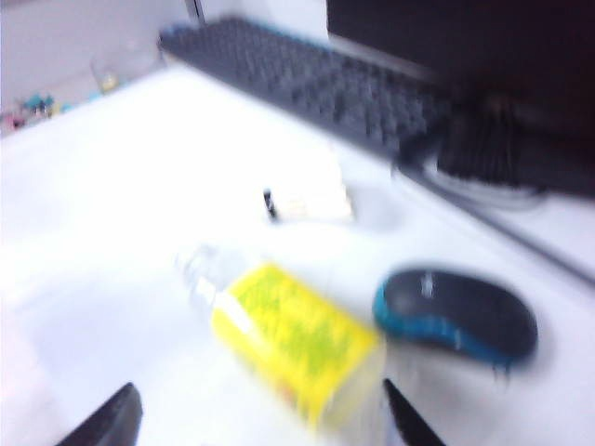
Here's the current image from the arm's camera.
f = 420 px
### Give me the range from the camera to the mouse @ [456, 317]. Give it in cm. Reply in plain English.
The mouse @ [456, 317] is at a depth of 24.4 cm.

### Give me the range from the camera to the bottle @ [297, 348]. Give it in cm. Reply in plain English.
The bottle @ [297, 348] is at a depth of 21.4 cm.

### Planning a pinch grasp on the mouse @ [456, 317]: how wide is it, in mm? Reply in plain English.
Edge to edge, the mouse @ [456, 317] spans 48 mm.

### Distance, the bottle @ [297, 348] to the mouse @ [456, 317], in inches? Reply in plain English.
From the bottle @ [297, 348] to the mouse @ [456, 317] it is 3.8 in.

